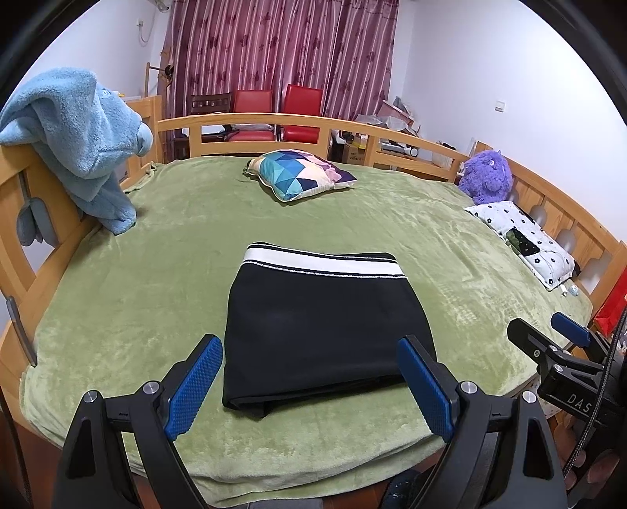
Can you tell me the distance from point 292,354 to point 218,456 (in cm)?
17.5

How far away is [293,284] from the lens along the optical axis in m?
0.404

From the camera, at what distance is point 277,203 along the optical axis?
30.00 inches

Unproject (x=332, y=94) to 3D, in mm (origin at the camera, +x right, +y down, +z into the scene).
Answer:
(233, -1830, 1977)

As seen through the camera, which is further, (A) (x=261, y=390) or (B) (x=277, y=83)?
(B) (x=277, y=83)

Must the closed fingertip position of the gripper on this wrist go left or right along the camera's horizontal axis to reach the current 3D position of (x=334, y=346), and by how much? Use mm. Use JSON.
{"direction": "right", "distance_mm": 35}

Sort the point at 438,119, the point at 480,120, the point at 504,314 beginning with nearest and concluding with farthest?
the point at 504,314, the point at 480,120, the point at 438,119

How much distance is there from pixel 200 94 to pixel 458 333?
2.622 metres

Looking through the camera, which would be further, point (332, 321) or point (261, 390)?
point (332, 321)

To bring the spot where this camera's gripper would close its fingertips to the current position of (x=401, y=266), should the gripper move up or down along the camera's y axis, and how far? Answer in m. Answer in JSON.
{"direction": "up", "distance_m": 0.051}

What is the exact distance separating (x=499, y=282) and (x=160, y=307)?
904 mm

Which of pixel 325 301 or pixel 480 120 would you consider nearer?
pixel 325 301

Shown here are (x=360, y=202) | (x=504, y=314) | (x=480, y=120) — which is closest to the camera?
(x=504, y=314)

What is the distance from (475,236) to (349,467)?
95.3 cm

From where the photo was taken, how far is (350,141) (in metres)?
1.855

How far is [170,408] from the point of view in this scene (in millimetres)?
66

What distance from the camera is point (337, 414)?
0.292 meters

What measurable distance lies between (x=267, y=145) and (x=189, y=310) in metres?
0.976

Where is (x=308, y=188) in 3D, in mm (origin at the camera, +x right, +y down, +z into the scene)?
(-2, -282, 779)

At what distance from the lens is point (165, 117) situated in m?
1.773

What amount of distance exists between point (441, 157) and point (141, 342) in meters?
1.948

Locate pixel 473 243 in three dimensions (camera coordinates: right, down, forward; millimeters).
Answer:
(625, -113, 769)

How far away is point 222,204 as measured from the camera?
717 millimetres

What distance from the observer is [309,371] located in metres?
0.293

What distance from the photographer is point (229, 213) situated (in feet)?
2.222

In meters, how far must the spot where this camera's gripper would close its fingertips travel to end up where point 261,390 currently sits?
0.179

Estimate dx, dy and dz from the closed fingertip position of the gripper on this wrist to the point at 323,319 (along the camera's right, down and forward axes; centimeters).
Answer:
(2.1, 3.6, 23.4)
